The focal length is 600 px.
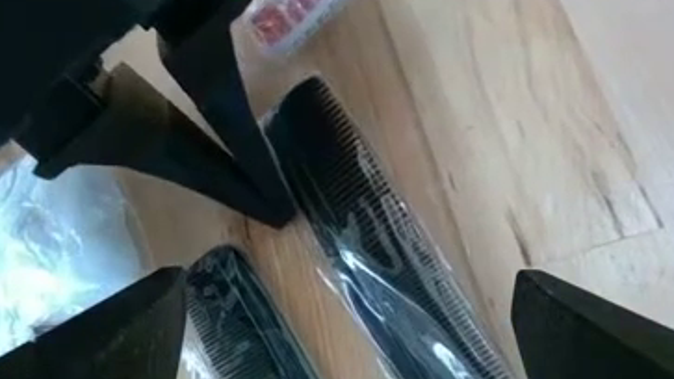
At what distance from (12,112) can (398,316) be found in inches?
4.89

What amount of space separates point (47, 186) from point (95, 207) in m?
0.02

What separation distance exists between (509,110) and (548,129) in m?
0.01

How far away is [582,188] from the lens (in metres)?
0.18

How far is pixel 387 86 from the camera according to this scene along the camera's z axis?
0.680 ft

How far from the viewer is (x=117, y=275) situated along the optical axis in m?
0.20

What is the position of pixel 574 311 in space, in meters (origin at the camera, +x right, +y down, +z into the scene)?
(0.034, 0.018, 0.090)

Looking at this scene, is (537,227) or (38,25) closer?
(38,25)

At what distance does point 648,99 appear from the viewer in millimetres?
183

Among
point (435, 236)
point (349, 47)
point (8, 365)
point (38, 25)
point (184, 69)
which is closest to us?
point (8, 365)

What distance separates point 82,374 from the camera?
65mm

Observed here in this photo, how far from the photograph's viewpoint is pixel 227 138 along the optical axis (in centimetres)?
18.0

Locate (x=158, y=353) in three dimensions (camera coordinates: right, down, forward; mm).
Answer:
(-27, 25, 89)

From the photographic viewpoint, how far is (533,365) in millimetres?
101

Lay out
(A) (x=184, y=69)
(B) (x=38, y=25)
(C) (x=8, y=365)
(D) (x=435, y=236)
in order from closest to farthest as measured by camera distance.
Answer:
1. (C) (x=8, y=365)
2. (B) (x=38, y=25)
3. (A) (x=184, y=69)
4. (D) (x=435, y=236)

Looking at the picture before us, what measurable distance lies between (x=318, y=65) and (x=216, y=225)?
0.07 meters

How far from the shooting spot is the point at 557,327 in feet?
0.31

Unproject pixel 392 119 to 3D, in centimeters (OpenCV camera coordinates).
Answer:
(1.8, -2.3, 20.3)

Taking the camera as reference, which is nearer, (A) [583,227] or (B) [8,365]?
(B) [8,365]

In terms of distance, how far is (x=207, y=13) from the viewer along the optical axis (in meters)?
0.15

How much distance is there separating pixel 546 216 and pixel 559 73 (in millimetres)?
46

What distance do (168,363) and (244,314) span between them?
0.10m

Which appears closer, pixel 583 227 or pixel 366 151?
pixel 583 227
